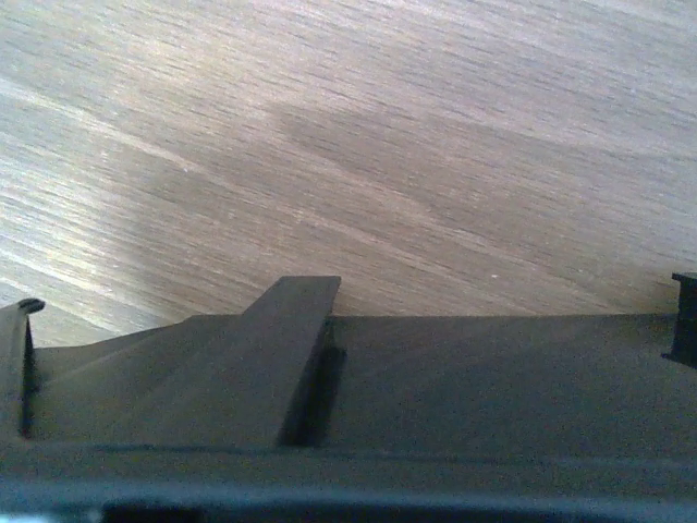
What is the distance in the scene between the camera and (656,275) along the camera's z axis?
10.0cm

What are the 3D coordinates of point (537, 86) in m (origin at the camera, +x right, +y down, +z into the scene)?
(0.042, -0.040, 0.095)

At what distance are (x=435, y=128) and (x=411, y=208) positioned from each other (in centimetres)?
1.9

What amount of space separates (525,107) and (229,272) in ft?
0.26

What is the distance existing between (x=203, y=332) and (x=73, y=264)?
0.149ft

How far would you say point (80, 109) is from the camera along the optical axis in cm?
10.0

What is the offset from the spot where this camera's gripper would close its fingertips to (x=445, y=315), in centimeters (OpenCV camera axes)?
(2.3, -2.0, 0.8)

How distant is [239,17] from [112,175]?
0.157 feet

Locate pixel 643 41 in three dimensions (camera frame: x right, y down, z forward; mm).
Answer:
(64, -48, 92)

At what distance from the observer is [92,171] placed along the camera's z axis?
0.10 meters

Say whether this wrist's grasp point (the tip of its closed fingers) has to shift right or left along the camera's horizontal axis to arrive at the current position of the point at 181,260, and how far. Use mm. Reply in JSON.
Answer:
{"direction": "left", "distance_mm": 42}

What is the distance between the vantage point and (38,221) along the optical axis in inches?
4.14

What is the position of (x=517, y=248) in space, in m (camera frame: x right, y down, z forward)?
(0.040, -0.003, 0.101)

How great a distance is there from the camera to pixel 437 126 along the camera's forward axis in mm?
97

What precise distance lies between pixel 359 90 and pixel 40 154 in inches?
3.10

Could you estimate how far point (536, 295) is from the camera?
10.2cm

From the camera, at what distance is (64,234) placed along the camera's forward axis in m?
0.10

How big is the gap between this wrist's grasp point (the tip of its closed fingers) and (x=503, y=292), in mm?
45

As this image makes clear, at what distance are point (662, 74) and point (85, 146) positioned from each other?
0.13 m

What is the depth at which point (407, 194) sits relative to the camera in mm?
100

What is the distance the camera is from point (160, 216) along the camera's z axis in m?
0.10
